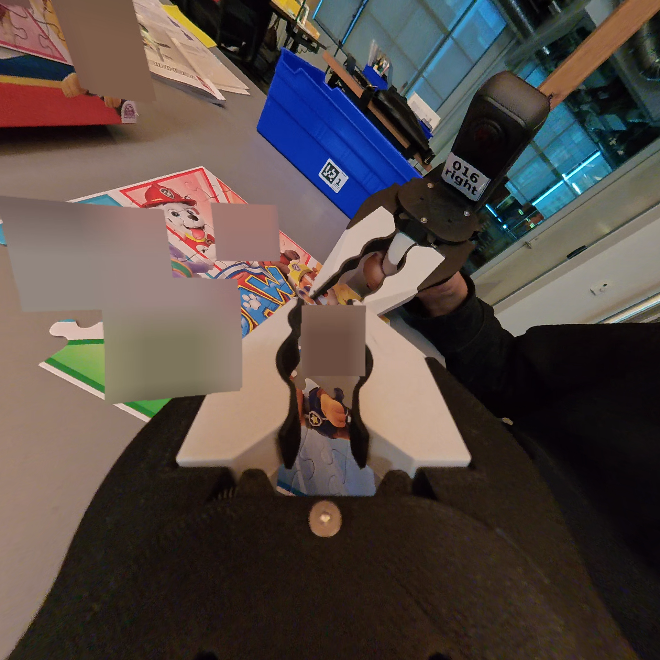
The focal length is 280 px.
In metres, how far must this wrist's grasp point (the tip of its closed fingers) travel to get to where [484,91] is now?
0.162

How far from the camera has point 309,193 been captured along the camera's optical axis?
417 millimetres

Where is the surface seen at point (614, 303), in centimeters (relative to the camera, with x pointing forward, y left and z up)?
(248.3, -255.1, 23.9)

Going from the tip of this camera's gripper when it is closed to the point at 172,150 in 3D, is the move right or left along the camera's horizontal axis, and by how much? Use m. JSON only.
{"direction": "left", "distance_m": 0.149}

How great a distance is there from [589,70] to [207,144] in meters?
2.964

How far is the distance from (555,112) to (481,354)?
6857mm

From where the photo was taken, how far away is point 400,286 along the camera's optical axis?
0.669 feet

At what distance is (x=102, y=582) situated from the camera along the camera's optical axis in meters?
0.045

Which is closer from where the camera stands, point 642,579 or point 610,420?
point 642,579

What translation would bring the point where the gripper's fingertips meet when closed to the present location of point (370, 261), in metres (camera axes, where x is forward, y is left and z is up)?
(0.126, -0.041, 0.054)

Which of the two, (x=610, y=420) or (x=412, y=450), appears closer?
(x=412, y=450)

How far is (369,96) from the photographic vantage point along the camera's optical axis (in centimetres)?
132.4

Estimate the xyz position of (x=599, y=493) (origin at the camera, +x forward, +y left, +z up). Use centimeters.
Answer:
(23.7, -23.1, -14.0)

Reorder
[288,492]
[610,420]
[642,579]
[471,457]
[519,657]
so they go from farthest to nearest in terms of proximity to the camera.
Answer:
1. [610,420]
2. [642,579]
3. [288,492]
4. [471,457]
5. [519,657]

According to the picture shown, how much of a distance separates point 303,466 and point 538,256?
3.864 m

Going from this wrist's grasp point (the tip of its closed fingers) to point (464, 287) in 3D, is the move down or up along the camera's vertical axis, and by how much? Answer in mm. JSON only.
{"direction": "up", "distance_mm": 35}

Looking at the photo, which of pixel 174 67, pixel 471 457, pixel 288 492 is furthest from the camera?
pixel 174 67

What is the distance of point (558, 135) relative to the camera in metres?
4.750

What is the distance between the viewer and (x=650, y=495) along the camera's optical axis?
0.708 feet

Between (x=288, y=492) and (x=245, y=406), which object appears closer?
(x=245, y=406)

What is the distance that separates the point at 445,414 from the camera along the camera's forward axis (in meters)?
0.075

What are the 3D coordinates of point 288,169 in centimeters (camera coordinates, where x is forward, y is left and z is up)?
(42.0, 6.2, 24.2)

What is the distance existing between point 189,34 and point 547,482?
81.8cm

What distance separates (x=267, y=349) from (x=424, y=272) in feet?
0.510

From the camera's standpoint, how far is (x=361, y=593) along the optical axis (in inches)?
1.65

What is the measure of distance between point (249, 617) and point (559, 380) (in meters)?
0.418

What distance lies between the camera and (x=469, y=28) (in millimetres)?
4889
